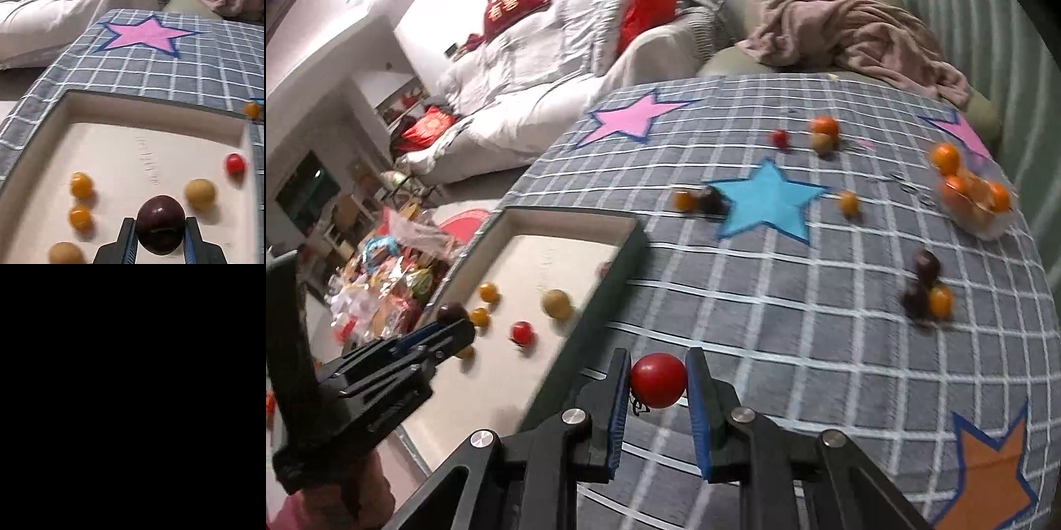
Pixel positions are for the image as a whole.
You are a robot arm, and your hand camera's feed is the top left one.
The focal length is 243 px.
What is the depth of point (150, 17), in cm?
53.1
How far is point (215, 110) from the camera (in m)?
0.252
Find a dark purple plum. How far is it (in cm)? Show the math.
Location: (161, 226)
Edge pixels: (153, 253), (168, 195)
Span in the image = sqrt((168 - 153)**2 + (253 - 195)**2) = 60 px
Physical span ~ 3.0 cm
Depth = focal length * physical span / span in the image = 243 * 3.0 / 60 = 12.2 cm
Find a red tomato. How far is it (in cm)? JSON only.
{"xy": [235, 163], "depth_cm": 22.6}
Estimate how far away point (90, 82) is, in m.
0.331
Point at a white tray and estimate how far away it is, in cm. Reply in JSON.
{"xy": [153, 112], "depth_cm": 26.3}
